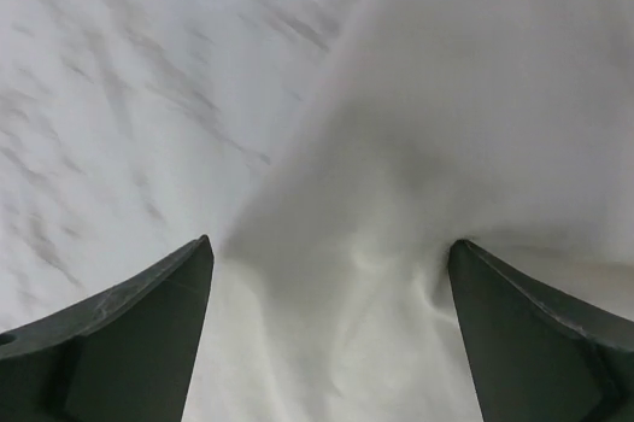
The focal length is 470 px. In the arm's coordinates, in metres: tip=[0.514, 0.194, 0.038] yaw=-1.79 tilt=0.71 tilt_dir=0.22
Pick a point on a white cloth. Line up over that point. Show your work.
White cloth: pixel (518, 99)
Where the gripper would land: (342, 238)
Error right in the picture: about 0.053 m
Error up in the picture: about 0.047 m
Picture right, in the arm's axes = (cos(yaw), sin(yaw)) = (cos(-1.79), sin(-1.79)) = (-0.217, -0.976)
Picture up, in the arm's axes = (-sin(yaw), cos(yaw)) = (0.976, -0.217)
Move = error right * picture right + error up * picture up = 0.053 * (-0.217, -0.976) + 0.047 * (0.976, -0.217) = (0.034, -0.062) m
New position = tip + move = (0.514, 0.194) + (0.034, -0.062) = (0.548, 0.132) m
Length of the move = sqrt(0.034^2 + (-0.062)^2) = 0.071 m
Lined up already (within 0.02 m)? 0.071 >= 0.02, so no
